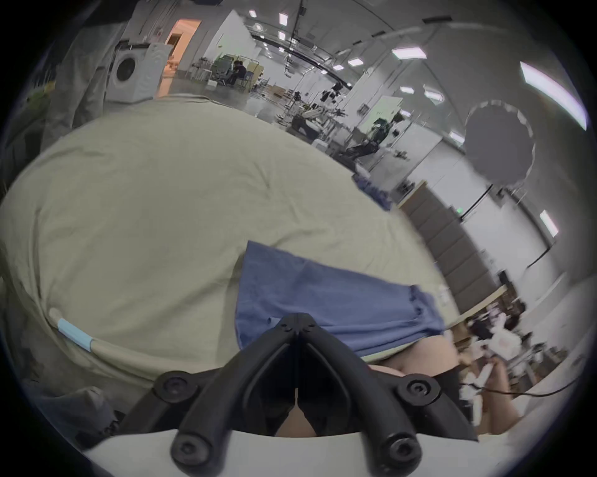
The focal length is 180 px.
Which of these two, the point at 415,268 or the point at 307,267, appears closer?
the point at 307,267

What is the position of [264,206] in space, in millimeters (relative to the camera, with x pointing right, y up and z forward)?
(-68, 65, 346)

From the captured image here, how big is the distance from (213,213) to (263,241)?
9.5 cm

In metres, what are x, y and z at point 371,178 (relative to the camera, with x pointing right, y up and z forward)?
(1.614, 1.349, 3.547)

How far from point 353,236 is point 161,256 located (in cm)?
45.3

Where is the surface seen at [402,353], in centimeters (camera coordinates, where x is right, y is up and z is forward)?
(25.7, -28.3, 32.9)

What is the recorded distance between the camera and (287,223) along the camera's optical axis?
349mm

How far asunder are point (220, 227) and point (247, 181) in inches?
6.51

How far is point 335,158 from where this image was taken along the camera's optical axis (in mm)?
2751

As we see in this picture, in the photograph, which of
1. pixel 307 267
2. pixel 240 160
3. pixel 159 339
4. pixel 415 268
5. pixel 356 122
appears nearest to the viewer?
pixel 159 339

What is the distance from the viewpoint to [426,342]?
1.032 feet

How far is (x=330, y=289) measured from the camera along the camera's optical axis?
0.288 metres

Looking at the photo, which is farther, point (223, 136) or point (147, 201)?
point (223, 136)

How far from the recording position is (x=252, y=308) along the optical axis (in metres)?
0.198

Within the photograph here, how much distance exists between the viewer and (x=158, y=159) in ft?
0.849

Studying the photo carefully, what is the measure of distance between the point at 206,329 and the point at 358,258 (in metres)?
0.369

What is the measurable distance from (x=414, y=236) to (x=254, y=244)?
1.255 m

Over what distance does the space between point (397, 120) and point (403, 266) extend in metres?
2.935

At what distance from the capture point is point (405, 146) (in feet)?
9.199

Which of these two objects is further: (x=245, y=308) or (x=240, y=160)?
(x=240, y=160)

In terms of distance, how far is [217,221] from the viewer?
0.837 ft

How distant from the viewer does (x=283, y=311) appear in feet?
0.688

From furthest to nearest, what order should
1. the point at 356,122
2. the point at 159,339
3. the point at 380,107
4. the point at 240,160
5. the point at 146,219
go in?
1. the point at 356,122
2. the point at 380,107
3. the point at 240,160
4. the point at 146,219
5. the point at 159,339
